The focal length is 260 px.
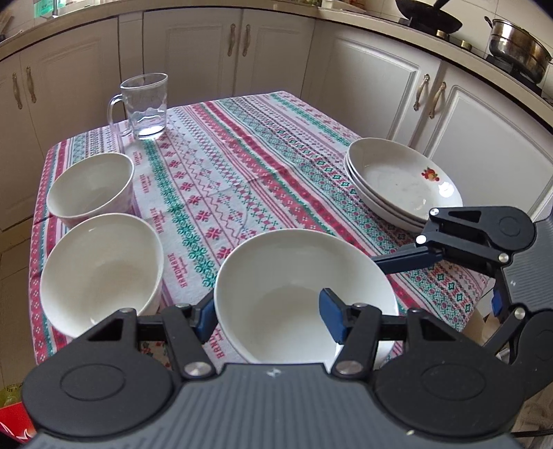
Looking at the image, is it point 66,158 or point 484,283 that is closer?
point 484,283

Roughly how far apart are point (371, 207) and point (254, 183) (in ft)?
0.482

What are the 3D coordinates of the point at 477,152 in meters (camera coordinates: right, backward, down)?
(0.648, -0.599, -0.256)

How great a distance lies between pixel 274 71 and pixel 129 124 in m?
0.888

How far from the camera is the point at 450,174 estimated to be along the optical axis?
0.718 m

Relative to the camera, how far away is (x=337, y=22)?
0.790 metres

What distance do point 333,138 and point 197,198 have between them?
27.8 cm

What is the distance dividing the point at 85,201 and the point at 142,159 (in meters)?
0.114

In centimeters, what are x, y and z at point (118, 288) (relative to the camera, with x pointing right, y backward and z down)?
(-13.8, -19.6, 5.0)

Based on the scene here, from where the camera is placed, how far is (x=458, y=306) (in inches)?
9.04

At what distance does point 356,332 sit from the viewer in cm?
8.1

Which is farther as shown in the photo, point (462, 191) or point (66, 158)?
point (462, 191)

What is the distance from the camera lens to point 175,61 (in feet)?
2.458

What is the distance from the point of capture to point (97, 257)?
0.190 meters

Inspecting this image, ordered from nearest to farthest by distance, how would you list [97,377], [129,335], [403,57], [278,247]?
[97,377], [129,335], [278,247], [403,57]

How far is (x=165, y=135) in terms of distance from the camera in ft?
1.258

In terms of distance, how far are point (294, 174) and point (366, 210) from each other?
107 millimetres

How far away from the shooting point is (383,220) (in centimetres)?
30.6

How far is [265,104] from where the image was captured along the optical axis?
0.509m

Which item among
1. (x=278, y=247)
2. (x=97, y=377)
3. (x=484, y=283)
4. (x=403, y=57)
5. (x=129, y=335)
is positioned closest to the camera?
(x=97, y=377)

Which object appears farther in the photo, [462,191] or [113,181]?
[462,191]

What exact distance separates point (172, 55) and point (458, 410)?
3.476 feet

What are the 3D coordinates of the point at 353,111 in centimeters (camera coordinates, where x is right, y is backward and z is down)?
(33.7, -96.6, -51.1)
